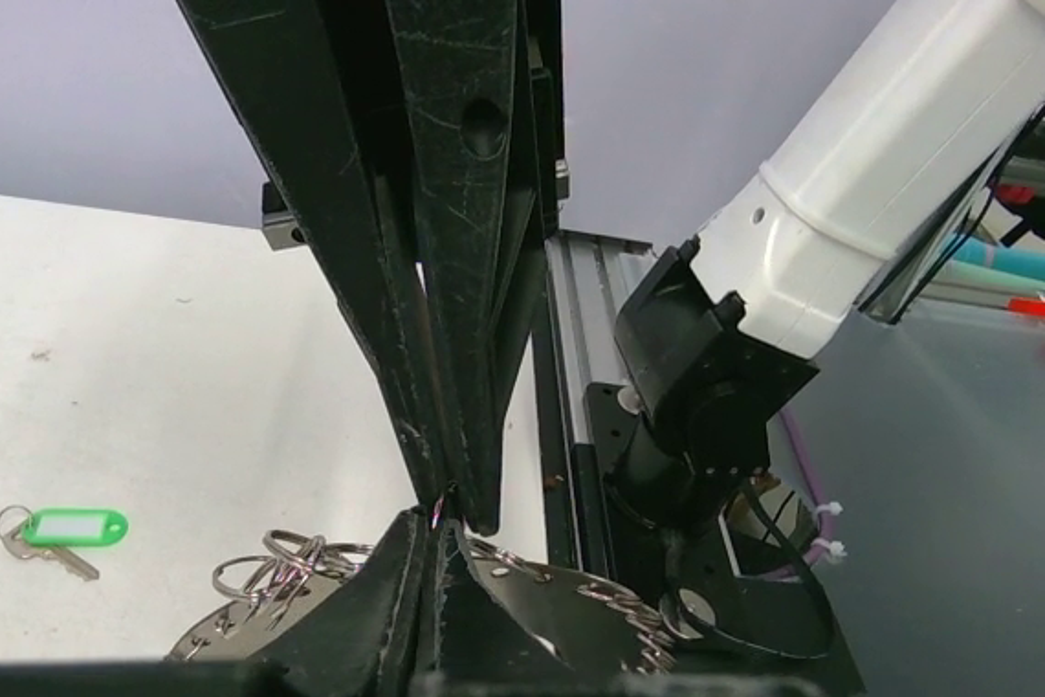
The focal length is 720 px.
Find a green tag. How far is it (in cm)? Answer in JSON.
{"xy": [57, 527], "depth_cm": 35.9}
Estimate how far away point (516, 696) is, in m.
0.03
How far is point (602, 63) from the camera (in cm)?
53.6
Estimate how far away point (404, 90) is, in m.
0.12
